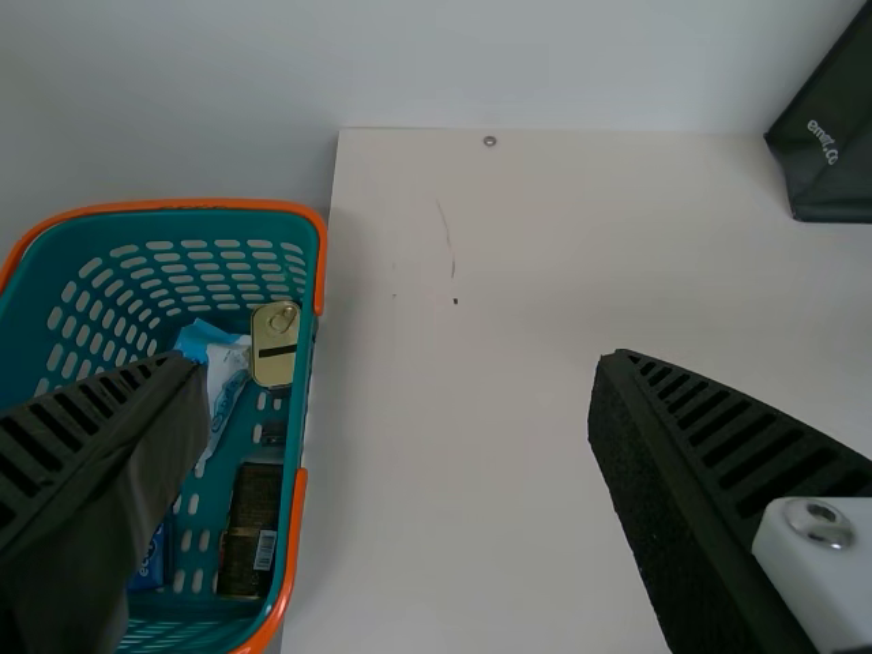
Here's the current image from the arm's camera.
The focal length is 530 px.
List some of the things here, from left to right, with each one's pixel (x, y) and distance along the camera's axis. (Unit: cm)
teal plastic basket: [87, 290]; 51.2 cm
blue and white packet: [153, 572]; 49.6 cm
blue and white packet: [225, 356]; 56.5 cm
gold tin can: [274, 326]; 59.0 cm
black bag: [822, 143]; 50.6 cm

